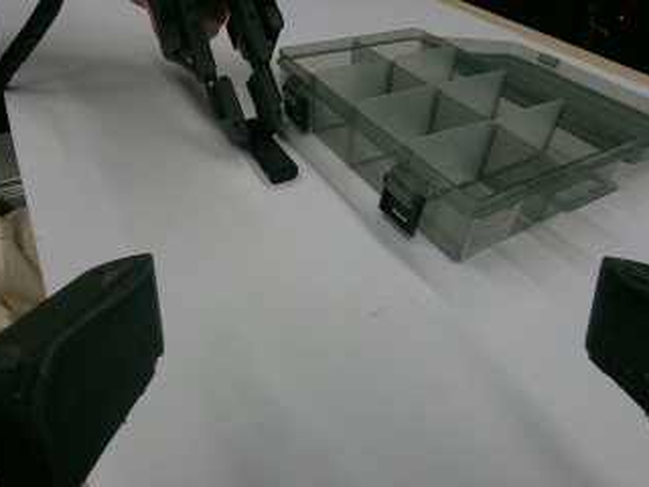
Q: Verify: pixel 593,84 has smaller depth from the camera than pixel 179,179.
A: No.
Q: For pixel 386,199 and pixel 335,151, which is farther from the camera?
A: Pixel 335,151.
Q: For this image, is pixel 142,59 less than 0.17 metres away from the camera?
A: No.
Q: Which is farther out, pixel 114,250 or pixel 424,443?
A: Pixel 114,250.
Q: From pixel 424,443, how far is pixel 593,84? Roughly is fine.
A: 0.37 metres.
